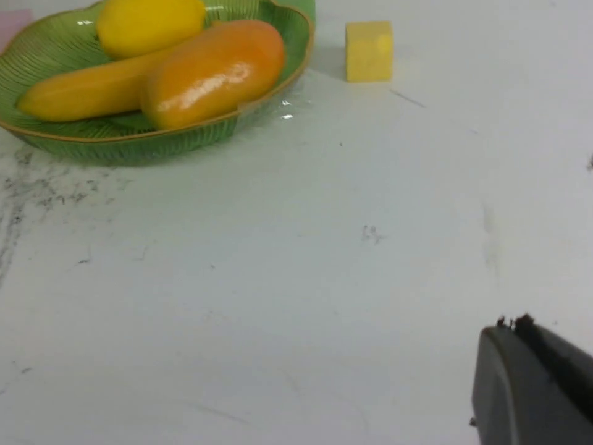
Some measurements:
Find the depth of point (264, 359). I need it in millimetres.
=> Approx. 257 millimetres
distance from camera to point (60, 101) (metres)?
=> Approx. 0.397 metres
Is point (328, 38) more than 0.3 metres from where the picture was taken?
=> Yes
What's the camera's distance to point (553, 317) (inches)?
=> Approx. 10.3 inches
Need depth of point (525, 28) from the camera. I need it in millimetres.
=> Approx. 488 millimetres
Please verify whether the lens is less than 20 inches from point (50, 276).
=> Yes
